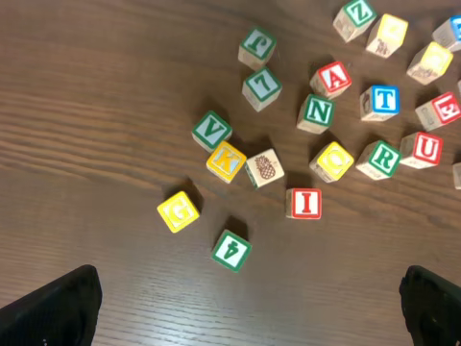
Which side of the yellow block at column 336, row 160 would you tap to send it toward the middle of the picture, right or left?
right
To give the yellow block at column 336, row 160 more sideways clearance from the yellow-faced cube at column 179, row 211, which way should the yellow block at column 336, row 160 be slid in the image, right or left?
right
